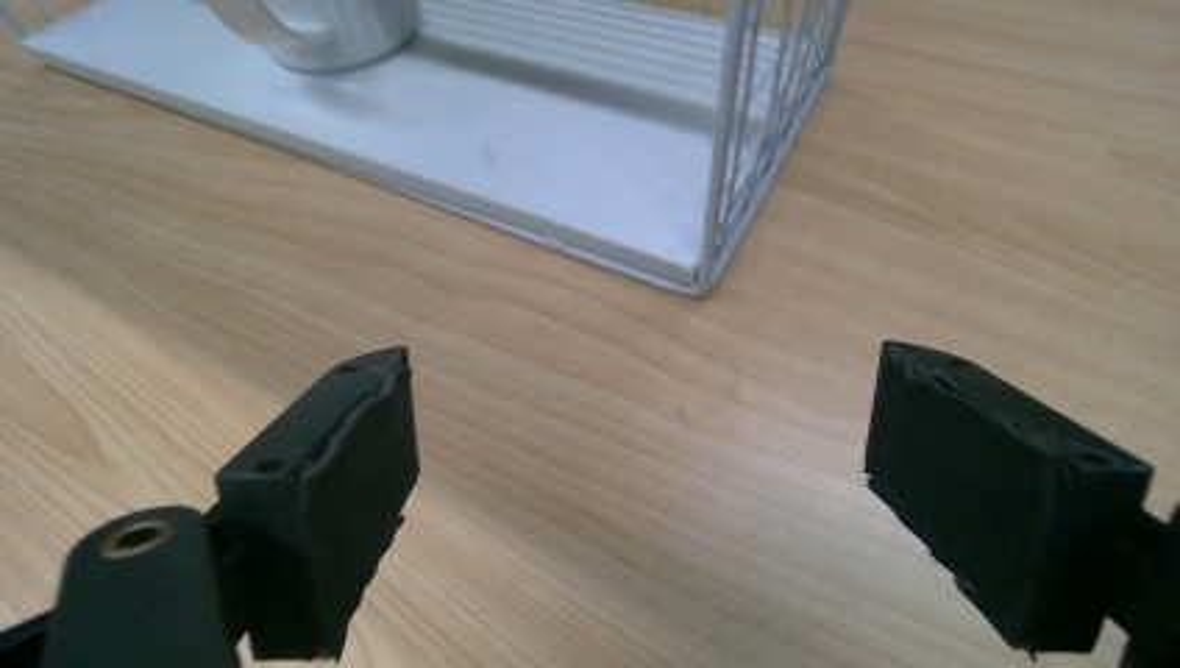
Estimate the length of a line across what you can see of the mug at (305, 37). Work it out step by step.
Actual span ≈ 7.3 cm
Opposite edges: (243, 37), (413, 37)
Span in pixels = 413 - 243 = 170 px
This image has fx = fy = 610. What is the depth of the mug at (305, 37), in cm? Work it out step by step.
Distance = focal length · actual span / span in pixels = 610 · 7.3 / 170 = 26.2 cm
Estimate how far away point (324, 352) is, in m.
0.209
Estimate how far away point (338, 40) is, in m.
0.269
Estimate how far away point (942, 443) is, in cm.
8.0
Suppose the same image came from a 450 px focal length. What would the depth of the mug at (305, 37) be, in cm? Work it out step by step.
Distance = focal length · actual span / span in pixels = 450 · 7.3 / 170 = 19.3 cm
